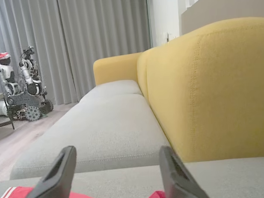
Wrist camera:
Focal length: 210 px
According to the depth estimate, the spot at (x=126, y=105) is 1.3 metres from the camera.
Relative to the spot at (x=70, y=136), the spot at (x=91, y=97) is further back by 1.0 metres.
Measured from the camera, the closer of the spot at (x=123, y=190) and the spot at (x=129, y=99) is the spot at (x=123, y=190).
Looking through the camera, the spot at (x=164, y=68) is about 0.9 metres away.
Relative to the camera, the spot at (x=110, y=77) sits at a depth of 2.9 metres.
